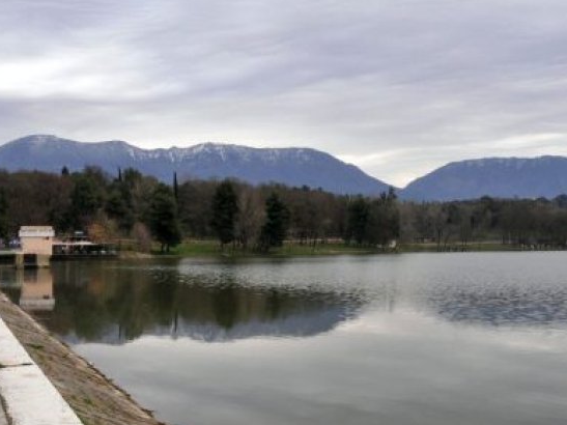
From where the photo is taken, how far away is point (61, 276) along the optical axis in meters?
70.0

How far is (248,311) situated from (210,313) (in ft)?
6.98

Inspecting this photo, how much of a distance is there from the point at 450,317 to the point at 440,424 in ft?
63.3

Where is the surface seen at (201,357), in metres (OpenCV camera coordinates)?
(-3.02, 5.35, 24.36)

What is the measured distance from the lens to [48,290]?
53.1 metres

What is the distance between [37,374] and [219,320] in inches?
952

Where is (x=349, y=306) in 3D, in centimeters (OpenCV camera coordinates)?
(390, 557, 3946)

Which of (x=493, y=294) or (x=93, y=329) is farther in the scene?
(x=493, y=294)

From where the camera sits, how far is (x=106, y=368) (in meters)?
22.3

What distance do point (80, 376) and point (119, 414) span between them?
342cm

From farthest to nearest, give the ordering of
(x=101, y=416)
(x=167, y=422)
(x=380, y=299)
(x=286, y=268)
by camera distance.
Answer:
(x=286, y=268) > (x=380, y=299) > (x=167, y=422) > (x=101, y=416)

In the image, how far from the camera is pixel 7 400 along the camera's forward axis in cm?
826

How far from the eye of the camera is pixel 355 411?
1687cm

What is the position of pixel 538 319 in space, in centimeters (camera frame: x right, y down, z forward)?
(1269, 538, 3373)

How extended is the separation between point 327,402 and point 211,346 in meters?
9.66

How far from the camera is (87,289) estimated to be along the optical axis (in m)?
53.1

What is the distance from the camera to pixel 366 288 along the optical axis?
50.6 m

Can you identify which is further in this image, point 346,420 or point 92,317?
point 92,317

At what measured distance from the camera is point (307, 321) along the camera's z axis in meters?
32.9

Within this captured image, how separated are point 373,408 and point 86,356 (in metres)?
12.4

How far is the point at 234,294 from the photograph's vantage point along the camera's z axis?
46327mm

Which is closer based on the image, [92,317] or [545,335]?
[545,335]

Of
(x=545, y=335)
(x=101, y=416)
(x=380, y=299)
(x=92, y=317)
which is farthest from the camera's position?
(x=380, y=299)
